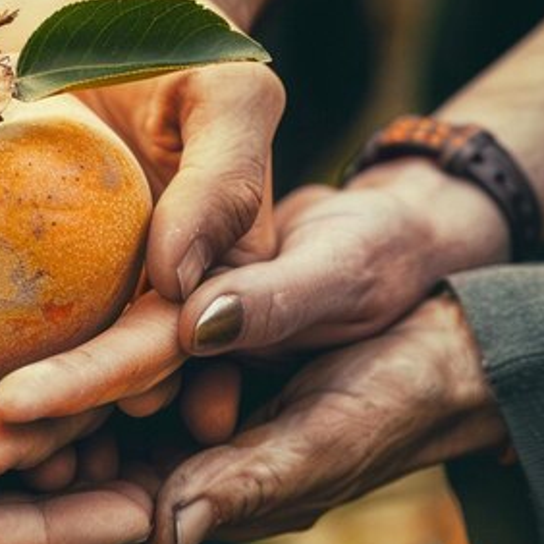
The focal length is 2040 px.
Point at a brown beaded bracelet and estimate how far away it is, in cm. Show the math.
Location: (463, 164)
Endpoints: (384, 126), (541, 215)
Apparent size = √((541 - 384)² + (215 - 126)²) = 180 px
Actual size ≈ 5.9 cm
Depth = focal length × actual size / apparent size = 2040 × 5.9 / 180 = 66.9 cm
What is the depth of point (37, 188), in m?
0.526
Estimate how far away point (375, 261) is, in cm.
60.7
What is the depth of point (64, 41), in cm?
53.5
